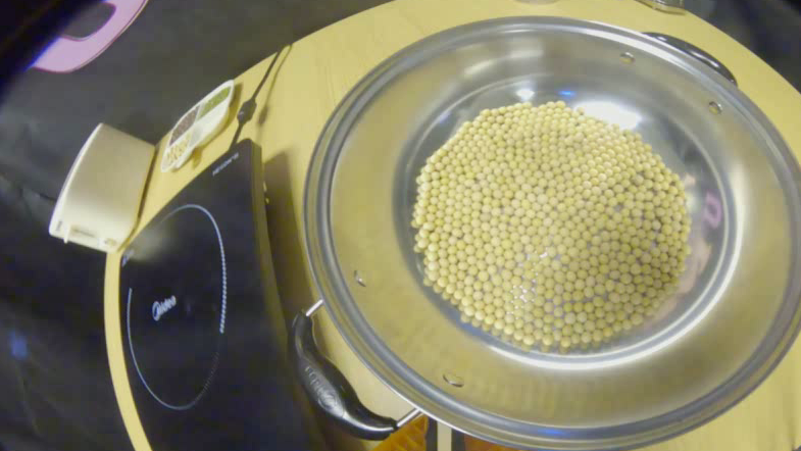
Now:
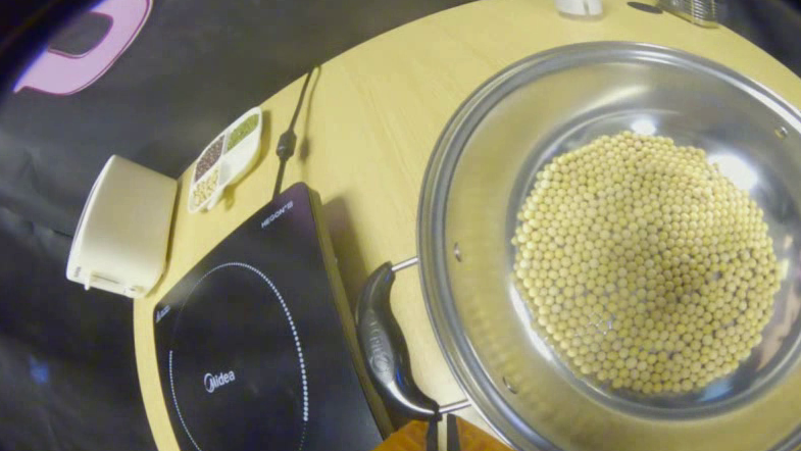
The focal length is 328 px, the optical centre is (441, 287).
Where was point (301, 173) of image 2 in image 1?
[256, 135]
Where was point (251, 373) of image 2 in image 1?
[188, 297]
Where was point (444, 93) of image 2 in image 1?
hidden
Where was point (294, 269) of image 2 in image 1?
[230, 208]
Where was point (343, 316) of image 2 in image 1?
[259, 244]
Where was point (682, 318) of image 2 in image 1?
moved
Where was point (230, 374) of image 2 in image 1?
[173, 301]
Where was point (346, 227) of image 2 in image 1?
[282, 179]
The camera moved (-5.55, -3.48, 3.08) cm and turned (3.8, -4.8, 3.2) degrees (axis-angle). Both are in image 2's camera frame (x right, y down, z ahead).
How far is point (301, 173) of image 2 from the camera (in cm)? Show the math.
Same point in image 1: (256, 135)
Lens distortion: too large to triangulate
Depth by eye ≈ 30.9 cm
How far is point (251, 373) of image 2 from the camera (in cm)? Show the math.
Same point in image 1: (188, 297)
Lens distortion: too large to triangulate
Depth by eye ≈ 20.0 cm
